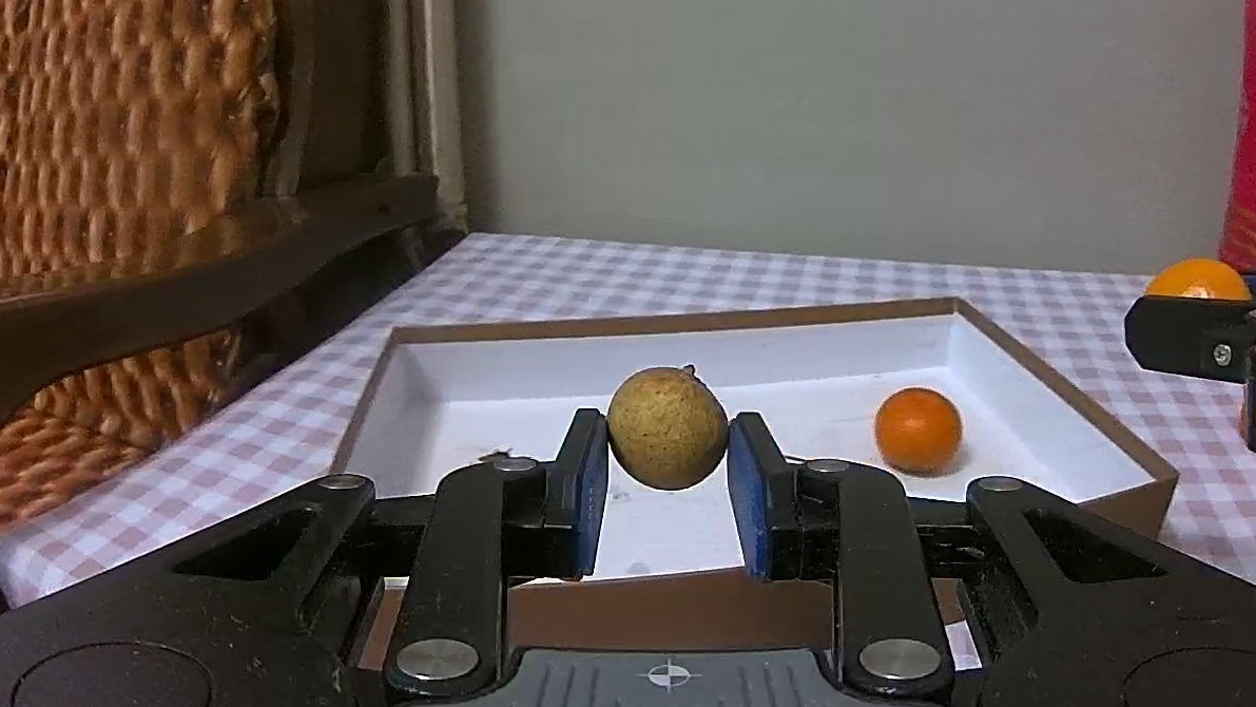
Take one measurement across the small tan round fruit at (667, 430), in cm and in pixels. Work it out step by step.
Actual size ≈ 2.4 cm
Endpoints: (628, 378), (704, 478)
Size in the image = √((704 - 628)² + (478 - 378)²) = 126 px
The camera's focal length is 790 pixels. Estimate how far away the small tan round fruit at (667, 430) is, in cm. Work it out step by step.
Depth = focal length × actual size / size in the image = 790 × 2.4 / 126 = 15.0 cm
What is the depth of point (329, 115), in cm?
64.1
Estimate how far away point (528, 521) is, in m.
0.097
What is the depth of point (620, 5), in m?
0.713
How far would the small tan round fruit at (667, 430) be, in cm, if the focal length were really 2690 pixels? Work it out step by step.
Depth = focal length × actual size / size in the image = 2690 × 2.4 / 126 = 51.2 cm
